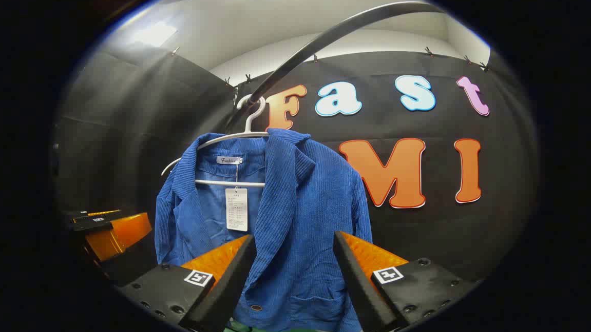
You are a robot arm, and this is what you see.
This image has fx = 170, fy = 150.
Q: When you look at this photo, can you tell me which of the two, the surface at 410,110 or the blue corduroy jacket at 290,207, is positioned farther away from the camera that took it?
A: surface at 410,110
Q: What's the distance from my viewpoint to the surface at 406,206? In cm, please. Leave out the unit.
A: 50.9
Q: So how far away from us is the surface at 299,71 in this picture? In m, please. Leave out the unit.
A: 0.934
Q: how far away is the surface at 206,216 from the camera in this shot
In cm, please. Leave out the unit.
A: 28.7
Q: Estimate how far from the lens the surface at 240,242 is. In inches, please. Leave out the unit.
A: 4.9
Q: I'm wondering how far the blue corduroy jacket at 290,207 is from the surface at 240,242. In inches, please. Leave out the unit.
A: 4.3
